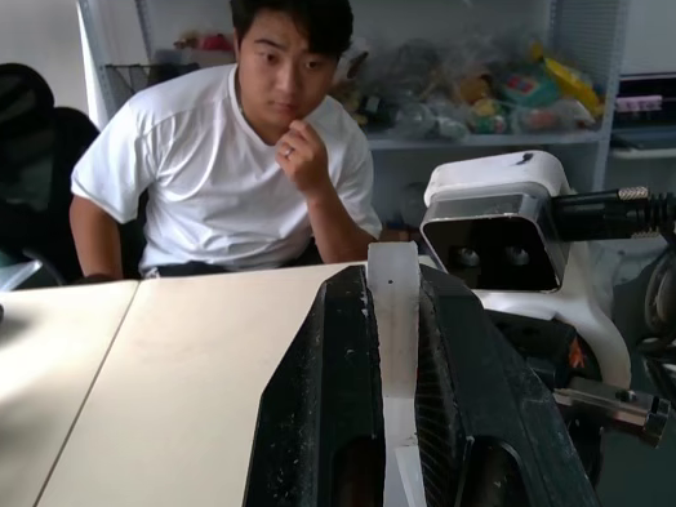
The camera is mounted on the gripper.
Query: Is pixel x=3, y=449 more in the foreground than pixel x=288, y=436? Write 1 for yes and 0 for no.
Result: 0
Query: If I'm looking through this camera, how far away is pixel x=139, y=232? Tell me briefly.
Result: The camera is separated from pixel x=139, y=232 by 1021 mm.
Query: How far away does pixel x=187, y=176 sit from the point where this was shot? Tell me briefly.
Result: The distance between the lens and pixel x=187, y=176 is 910 mm.
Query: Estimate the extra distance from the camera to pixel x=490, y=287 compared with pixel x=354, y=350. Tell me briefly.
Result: Relative to pixel x=354, y=350, pixel x=490, y=287 is further back by 118 mm.
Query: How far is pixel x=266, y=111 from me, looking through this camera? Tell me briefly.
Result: In camera coordinates, pixel x=266, y=111 has a depth of 859 mm.
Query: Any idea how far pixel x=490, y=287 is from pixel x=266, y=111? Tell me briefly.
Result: From pixel x=490, y=287 to pixel x=266, y=111 it is 738 mm.
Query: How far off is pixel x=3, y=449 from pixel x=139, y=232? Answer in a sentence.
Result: A string stretched from pixel x=139, y=232 to pixel x=3, y=449 would measure 672 mm.
